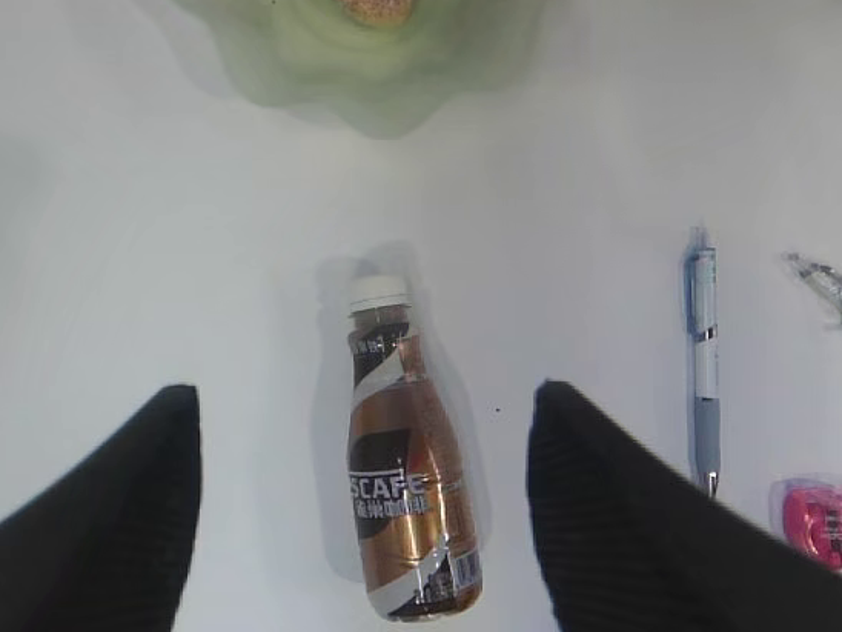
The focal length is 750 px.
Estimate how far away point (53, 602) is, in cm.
6.5
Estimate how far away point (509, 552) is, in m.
0.412
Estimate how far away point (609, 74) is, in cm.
45.2
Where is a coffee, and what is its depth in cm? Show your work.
Pixel: (411, 471)
Opposite edges: (348, 455), (455, 436)
Size in pixels = sqrt((455 - 348)**2 + (455 - 436)**2) = 109 px
Actual size ~ 5.5 cm
Depth = focal length * actual size / size in pixels = 750 * 5.5 / 109 = 37.8 cm
